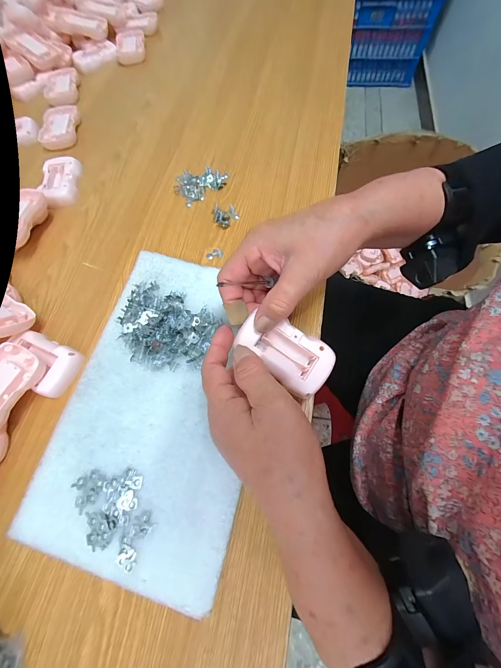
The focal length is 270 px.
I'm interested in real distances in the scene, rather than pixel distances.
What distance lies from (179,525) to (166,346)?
0.516ft

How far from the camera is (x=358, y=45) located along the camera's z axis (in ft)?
4.634

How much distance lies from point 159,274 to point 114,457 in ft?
0.654

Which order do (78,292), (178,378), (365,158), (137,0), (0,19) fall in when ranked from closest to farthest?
(178,378)
(78,292)
(0,19)
(137,0)
(365,158)

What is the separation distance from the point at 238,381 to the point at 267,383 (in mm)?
21

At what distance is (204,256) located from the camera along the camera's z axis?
33.7cm

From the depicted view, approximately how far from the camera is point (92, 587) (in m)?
0.220

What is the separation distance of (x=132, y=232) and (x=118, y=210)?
5.1 cm

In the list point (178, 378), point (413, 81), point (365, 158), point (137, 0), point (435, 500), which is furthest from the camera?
point (413, 81)

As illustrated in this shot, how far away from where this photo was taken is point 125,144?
436mm

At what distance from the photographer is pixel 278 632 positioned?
20.2cm

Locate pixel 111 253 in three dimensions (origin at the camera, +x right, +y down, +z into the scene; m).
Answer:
(-0.181, -0.105, 0.346)

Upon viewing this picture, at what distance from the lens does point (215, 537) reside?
0.218m

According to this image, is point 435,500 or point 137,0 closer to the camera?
point 435,500

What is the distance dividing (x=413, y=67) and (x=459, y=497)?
7.309 ft

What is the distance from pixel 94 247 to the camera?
352 millimetres

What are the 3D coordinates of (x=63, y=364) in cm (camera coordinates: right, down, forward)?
(-19.4, 3.2, 27.5)

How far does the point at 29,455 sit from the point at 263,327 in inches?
10.48

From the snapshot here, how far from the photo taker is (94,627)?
0.209 meters

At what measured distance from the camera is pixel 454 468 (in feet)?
0.666

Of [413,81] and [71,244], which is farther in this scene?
[413,81]

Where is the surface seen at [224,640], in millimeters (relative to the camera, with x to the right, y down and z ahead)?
(-20, 232, 200)

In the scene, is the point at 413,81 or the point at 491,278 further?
the point at 413,81
